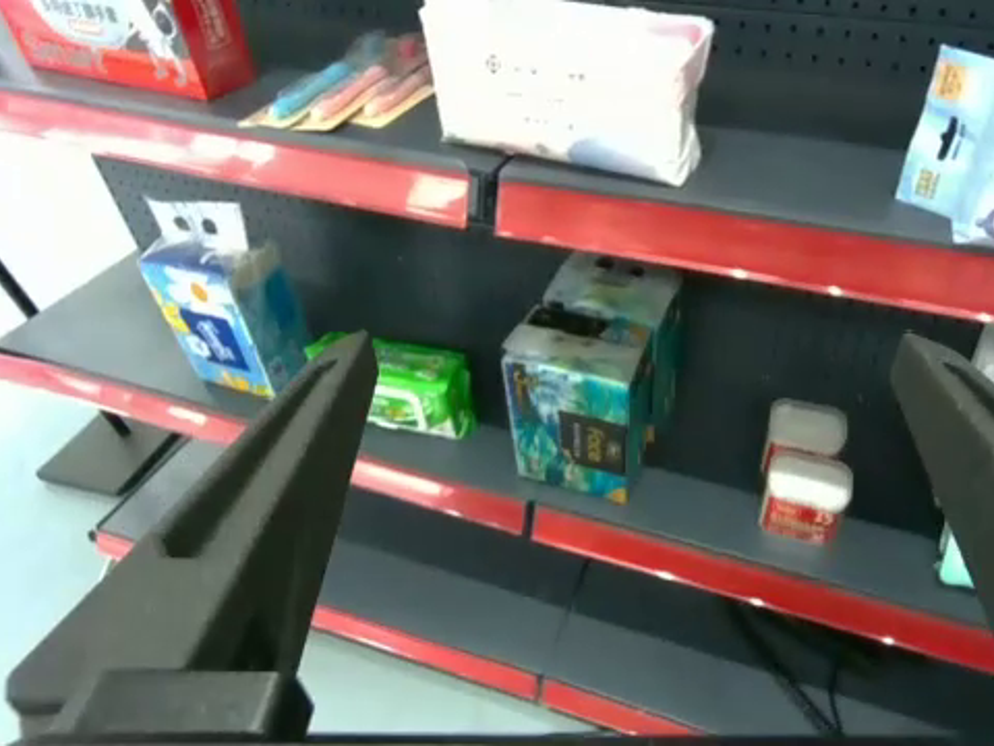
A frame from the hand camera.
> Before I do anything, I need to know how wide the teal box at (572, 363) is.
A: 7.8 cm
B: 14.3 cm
B
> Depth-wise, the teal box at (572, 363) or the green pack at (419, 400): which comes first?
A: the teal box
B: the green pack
A
